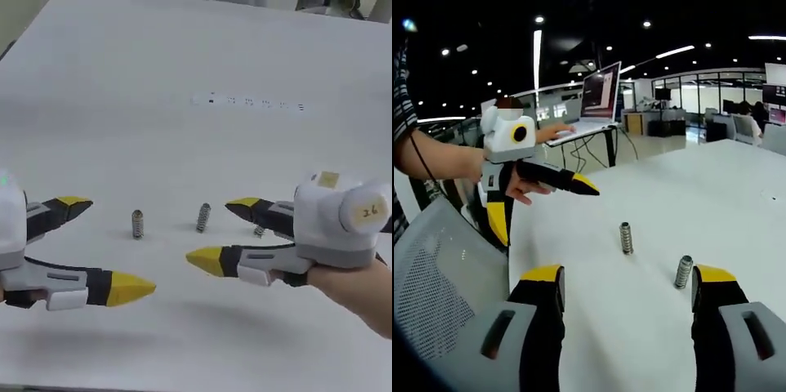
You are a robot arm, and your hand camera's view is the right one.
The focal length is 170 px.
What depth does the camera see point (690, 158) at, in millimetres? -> 580 mm
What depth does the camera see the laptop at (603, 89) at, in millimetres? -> 604 mm
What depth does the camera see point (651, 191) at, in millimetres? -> 416 mm
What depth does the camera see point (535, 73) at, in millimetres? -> 4184 mm
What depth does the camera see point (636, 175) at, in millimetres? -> 528 mm
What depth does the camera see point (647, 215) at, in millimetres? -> 331 mm
